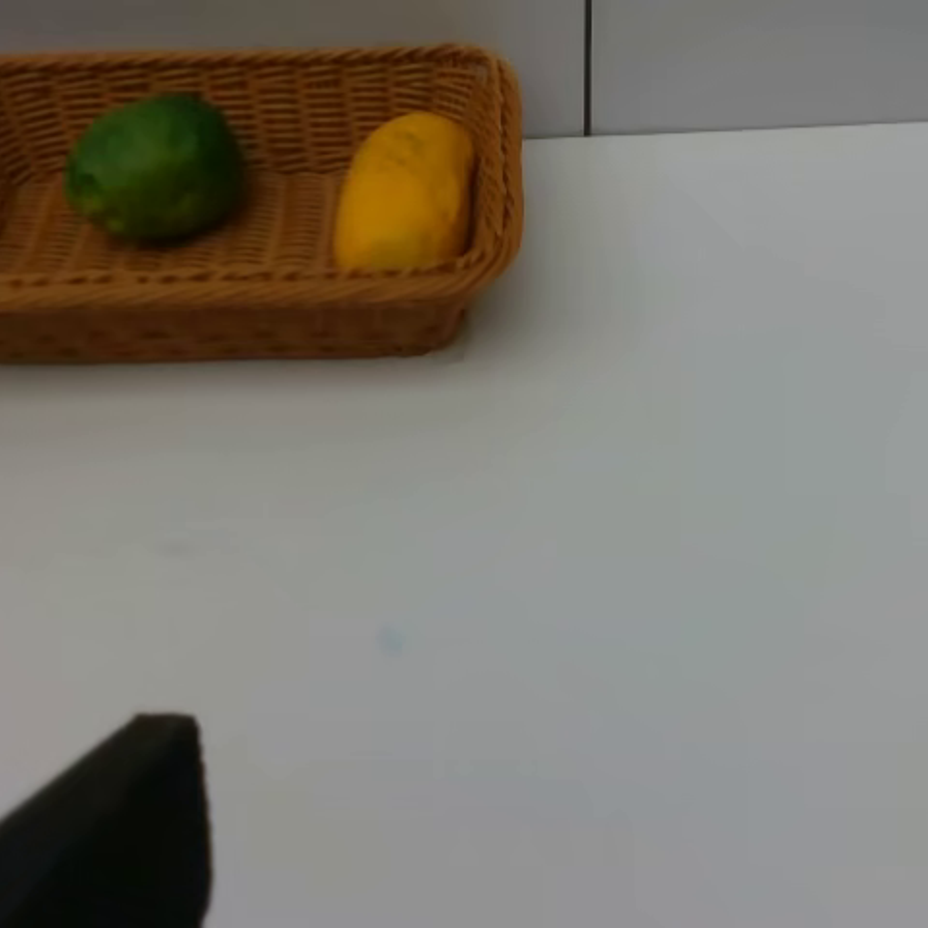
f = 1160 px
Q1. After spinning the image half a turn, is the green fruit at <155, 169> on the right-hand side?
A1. Yes.

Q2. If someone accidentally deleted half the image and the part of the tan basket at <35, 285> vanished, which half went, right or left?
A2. Left.

